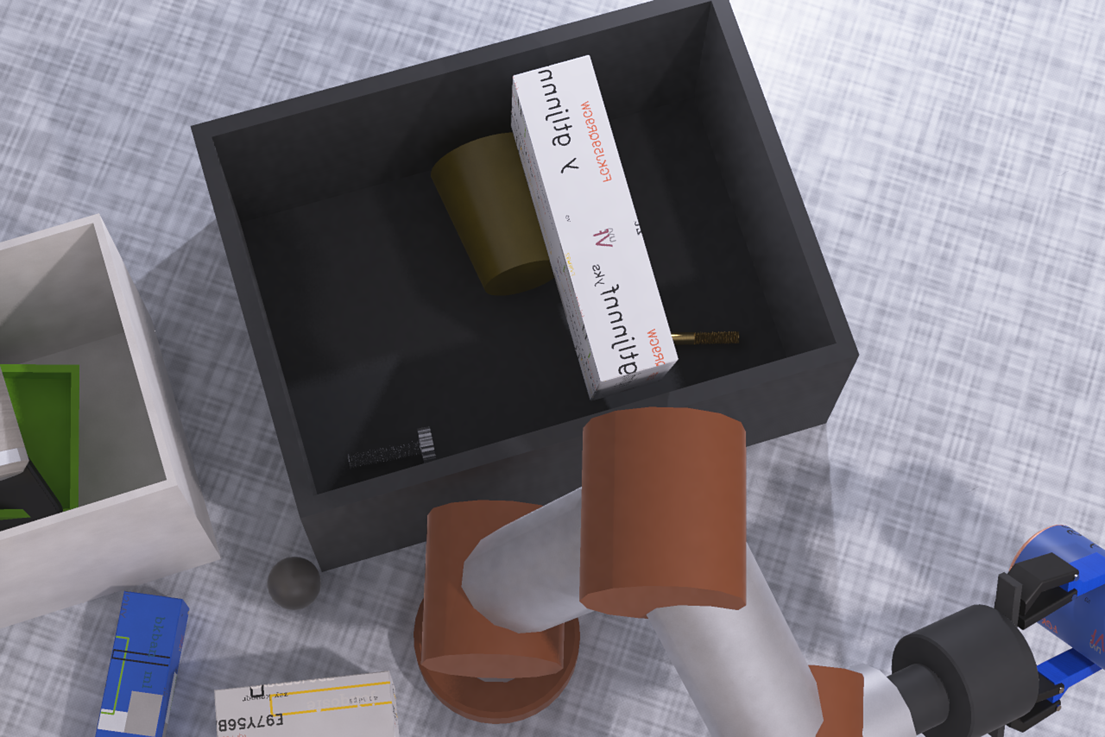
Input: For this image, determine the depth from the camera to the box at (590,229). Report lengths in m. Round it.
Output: 1.5 metres
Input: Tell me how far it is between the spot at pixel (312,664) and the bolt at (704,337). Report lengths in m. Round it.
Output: 0.4 metres
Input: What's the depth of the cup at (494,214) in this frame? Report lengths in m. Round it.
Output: 1.6 metres
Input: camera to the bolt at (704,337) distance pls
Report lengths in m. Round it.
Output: 1.7 metres
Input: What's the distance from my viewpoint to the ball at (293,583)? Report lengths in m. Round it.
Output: 1.6 metres
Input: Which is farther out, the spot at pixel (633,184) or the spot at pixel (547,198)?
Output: The spot at pixel (633,184)
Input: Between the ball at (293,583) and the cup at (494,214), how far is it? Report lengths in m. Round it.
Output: 0.3 metres
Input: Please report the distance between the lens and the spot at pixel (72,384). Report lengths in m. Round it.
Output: 1.6 metres
